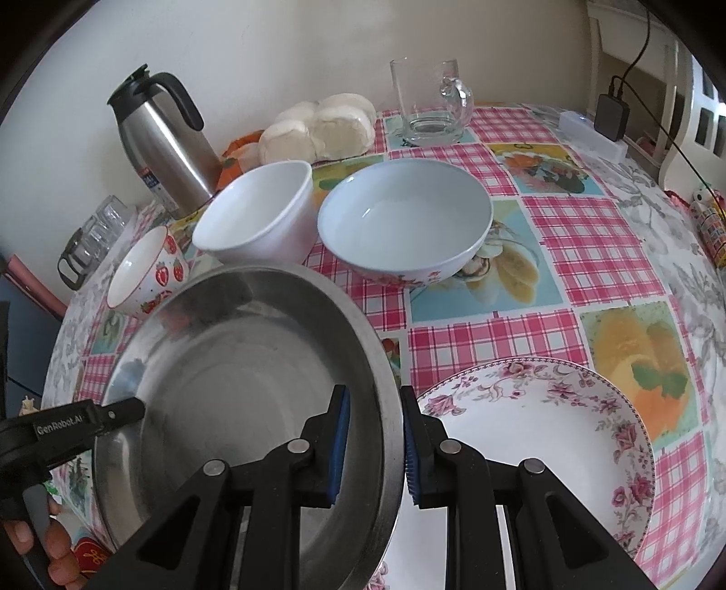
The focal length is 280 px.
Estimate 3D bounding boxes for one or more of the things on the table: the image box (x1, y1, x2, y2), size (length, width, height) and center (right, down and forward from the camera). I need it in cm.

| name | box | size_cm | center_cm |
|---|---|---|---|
| white bowl | [318, 158, 493, 287] | [11.5, 11.1, 5.4] | [3.4, -4.6, 19.4] |

